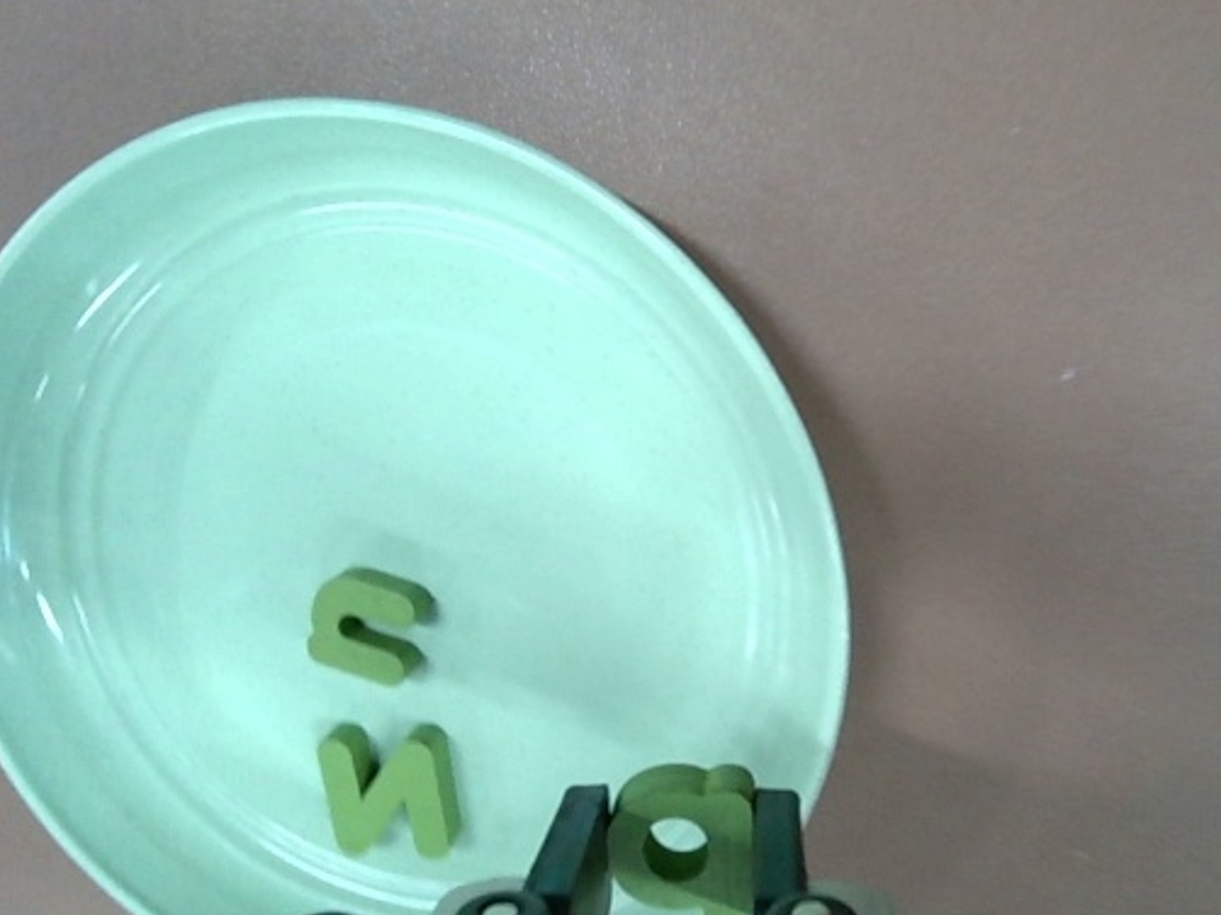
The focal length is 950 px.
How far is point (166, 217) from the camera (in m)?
0.190
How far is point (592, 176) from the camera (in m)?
0.191
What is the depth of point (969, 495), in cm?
19.7
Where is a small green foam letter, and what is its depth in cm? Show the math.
Pixel: (366, 792)
Endpoints: (327, 789), (456, 789)
Apparent size = 456 - 327 = 129 px
True size: about 3.2 cm
Distance = focal length * true size / apparent size = 950 * 3.2 / 129 = 23.6 cm
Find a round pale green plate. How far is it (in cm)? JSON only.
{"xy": [310, 339], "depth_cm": 20.3}
